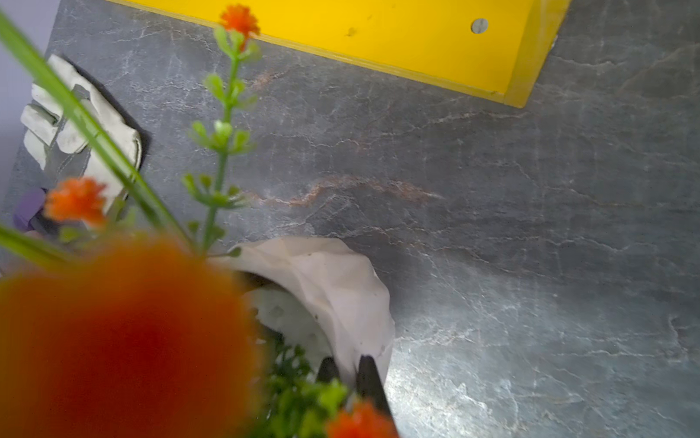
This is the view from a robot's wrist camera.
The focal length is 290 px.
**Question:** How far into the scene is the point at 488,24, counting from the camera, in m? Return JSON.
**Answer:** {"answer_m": 0.182}

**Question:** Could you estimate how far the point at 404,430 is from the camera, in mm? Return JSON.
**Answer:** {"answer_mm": 196}

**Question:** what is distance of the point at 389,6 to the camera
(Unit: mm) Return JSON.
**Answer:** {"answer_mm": 205}

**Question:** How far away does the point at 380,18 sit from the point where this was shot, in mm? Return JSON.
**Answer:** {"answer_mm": 208}

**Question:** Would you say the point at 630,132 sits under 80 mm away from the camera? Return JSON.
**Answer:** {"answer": false}

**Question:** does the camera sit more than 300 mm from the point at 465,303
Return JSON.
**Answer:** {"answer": false}

